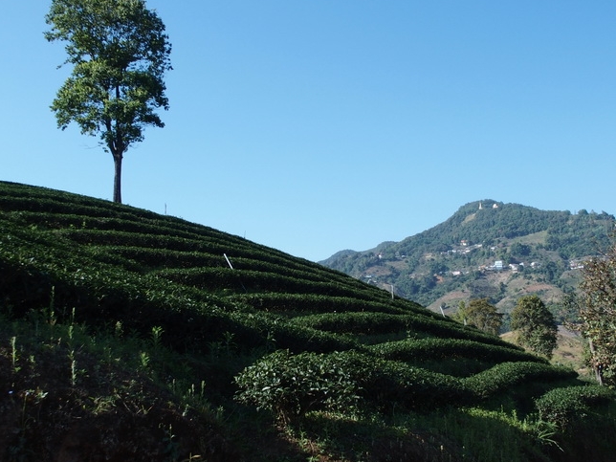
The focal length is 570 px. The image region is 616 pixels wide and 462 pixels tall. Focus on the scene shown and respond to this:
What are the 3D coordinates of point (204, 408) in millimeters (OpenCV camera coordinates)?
(-1452, 2499, 8048)

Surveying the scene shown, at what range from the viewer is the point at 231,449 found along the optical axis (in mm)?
7618

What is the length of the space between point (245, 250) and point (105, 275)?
61.3 feet

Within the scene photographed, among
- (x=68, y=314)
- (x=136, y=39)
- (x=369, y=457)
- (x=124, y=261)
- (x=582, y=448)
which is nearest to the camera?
(x=369, y=457)

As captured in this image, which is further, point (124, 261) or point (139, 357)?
point (124, 261)

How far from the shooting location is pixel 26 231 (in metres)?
19.9

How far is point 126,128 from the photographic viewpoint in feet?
130

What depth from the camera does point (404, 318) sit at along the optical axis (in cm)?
2557

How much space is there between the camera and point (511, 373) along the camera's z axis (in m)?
21.2

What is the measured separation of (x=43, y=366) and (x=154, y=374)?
6.12 ft

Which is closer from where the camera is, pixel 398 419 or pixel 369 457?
pixel 369 457

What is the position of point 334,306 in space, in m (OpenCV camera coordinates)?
(1.19, 3.39, 25.54)

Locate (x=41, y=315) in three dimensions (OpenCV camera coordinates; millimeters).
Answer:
(-4765, 1514, 10442)

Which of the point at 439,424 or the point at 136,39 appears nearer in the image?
the point at 439,424

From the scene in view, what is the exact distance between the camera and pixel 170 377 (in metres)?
9.66

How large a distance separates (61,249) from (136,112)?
23.3 metres

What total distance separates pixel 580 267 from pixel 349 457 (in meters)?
16.5

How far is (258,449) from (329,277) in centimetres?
2560

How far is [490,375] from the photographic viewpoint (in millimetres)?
20227

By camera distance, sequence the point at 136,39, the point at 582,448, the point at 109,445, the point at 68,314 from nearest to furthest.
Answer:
the point at 109,445 → the point at 68,314 → the point at 582,448 → the point at 136,39

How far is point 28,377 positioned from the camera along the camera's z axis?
675cm

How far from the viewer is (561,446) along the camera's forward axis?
1570 centimetres

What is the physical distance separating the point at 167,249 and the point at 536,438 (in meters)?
18.0
